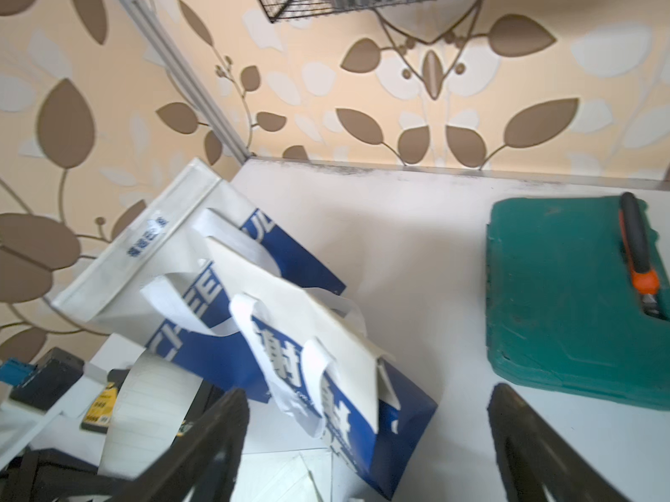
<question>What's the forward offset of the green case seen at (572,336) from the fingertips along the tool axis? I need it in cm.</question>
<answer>About 17.2 cm.</answer>
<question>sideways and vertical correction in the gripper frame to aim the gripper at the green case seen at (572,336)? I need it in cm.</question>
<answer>Move the gripper 22.6 cm right and 13.3 cm down.</answer>
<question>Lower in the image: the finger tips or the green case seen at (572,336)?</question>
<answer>In the image, the finger tips appear lower than the green case seen at (572,336).</answer>
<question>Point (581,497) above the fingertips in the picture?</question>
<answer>No.</answer>
